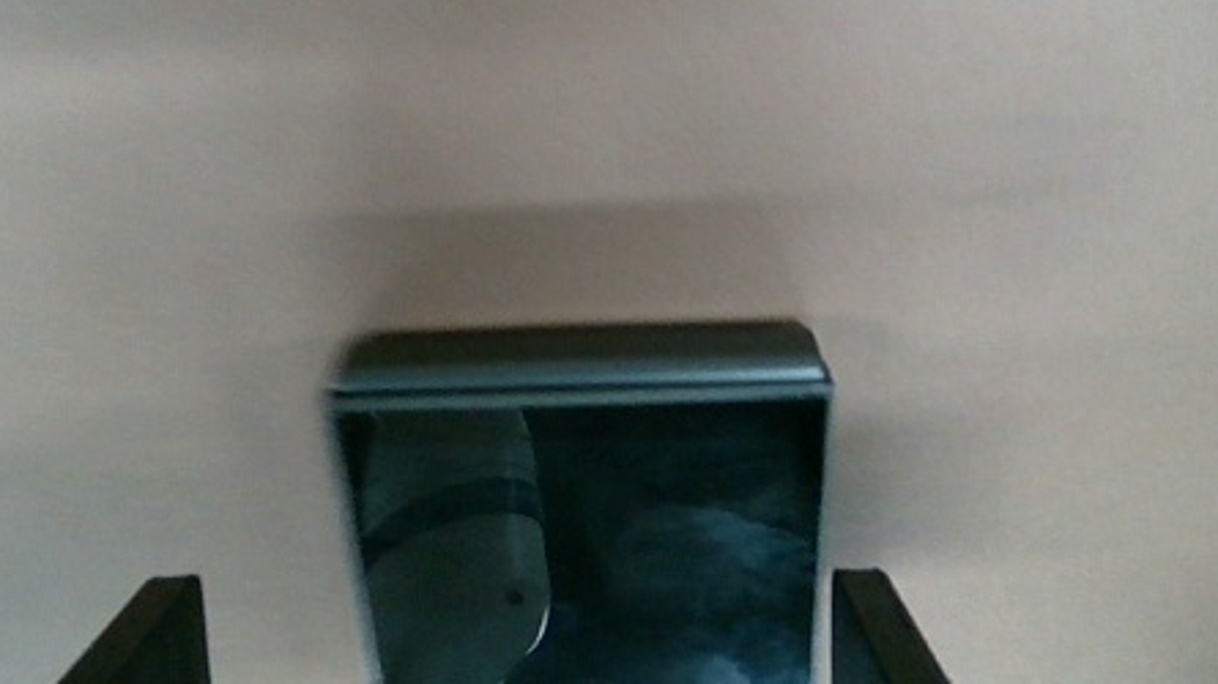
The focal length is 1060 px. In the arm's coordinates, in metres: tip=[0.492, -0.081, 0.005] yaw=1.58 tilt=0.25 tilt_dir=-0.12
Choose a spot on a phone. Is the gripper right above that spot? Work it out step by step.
Phone: at (589, 556)
Spot straight below the gripper: (519, 592)
Offset right in the image ≈ 0.010 m
Offset up in the image ≈ 0.010 m
Image right, in the arm's axes = (cos(yaw), sin(yaw)) = (cos(1.58), sin(1.58)) = (-0.009, 1.000)
Image up, in the arm's axes = (-sin(yaw), cos(yaw)) = (-1.000, -0.009)
Move = offset right × image right + offset up × image up = 0.010 × (-0.009, 1.000) + 0.010 × (-1.000, -0.009) = (-0.010, 0.010) m
New position = tip + move = (0.492, -0.081) + (-0.010, 0.010) = (0.482, -0.071) m
Distance to move = √((-0.010)² + 0.010²) = 0.014 m
Lined up (within 0.02 m)? 0.014 < 0.02, so yes
